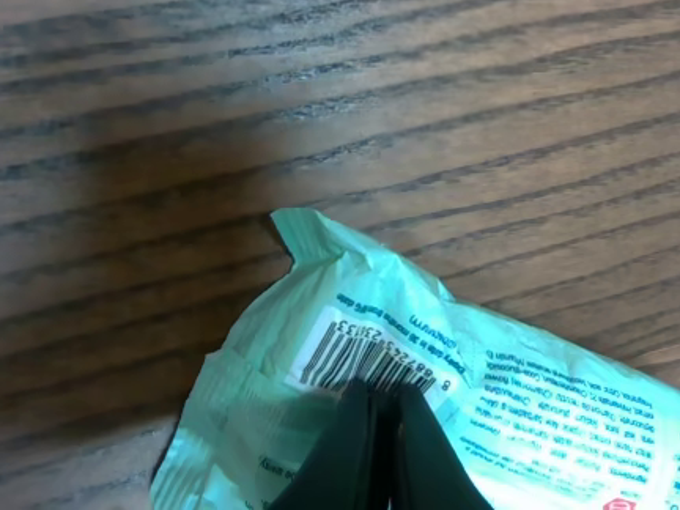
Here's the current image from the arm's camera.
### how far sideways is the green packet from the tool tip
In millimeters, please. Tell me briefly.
39 mm right, more or less.

